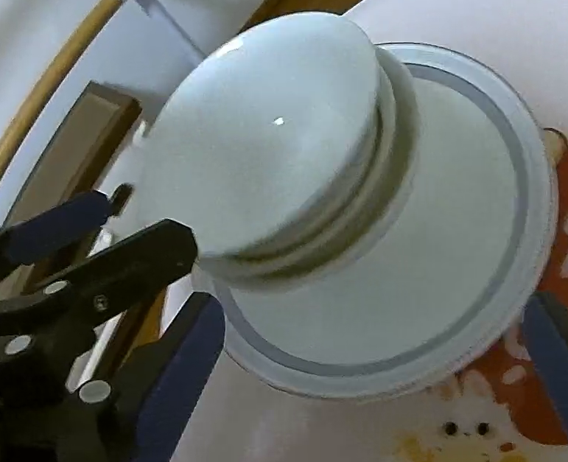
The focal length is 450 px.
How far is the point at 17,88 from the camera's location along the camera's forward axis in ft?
3.732

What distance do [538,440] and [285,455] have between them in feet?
0.467

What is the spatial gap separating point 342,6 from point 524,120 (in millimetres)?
1495

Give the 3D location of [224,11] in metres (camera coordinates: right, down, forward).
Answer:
(-0.247, -0.796, 1.530)

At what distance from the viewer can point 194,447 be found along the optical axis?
0.281 m

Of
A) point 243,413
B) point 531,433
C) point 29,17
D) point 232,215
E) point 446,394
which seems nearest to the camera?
point 232,215

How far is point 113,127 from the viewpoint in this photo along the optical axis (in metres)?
1.059

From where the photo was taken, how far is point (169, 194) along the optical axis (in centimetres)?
17.7

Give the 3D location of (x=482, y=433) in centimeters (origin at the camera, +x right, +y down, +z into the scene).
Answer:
(9.3, 10.4, 19.4)

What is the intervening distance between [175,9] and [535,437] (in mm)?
1571

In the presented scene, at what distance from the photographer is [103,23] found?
0.933m

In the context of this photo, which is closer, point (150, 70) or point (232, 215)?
point (232, 215)

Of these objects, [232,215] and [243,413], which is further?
[243,413]

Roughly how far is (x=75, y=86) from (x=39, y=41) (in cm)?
19.1

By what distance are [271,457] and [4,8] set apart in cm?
133.0

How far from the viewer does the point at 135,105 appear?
108.1cm

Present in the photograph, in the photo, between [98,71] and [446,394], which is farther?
[98,71]

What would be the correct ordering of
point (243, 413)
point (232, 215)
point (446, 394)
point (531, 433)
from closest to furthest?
point (232, 215)
point (531, 433)
point (446, 394)
point (243, 413)

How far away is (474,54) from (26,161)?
4.442ft

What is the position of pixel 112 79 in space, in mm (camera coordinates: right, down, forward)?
(-571, -462, 1335)

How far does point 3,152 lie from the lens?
2.936 ft

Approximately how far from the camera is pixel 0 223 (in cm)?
124.7

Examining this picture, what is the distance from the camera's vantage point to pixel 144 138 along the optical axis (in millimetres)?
1117
